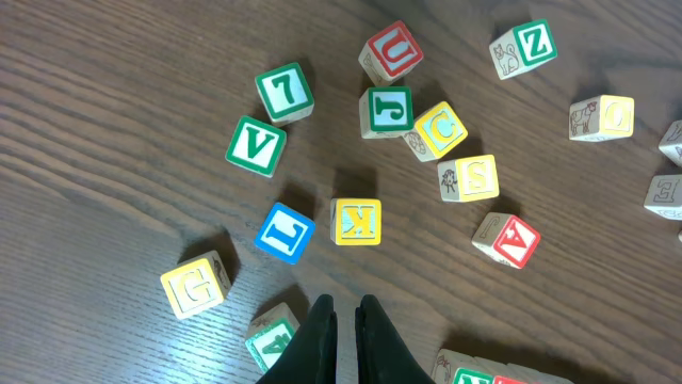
Q: Using pixel coordinates with the origin at the top-left corner, does the yellow cube at (356,212) have a smaller x value than the block at (195,284)?
A: no
Q: If a person described the yellow cube at (356,212) as being to the left of the block at (195,284) here, did they get it right?
A: no
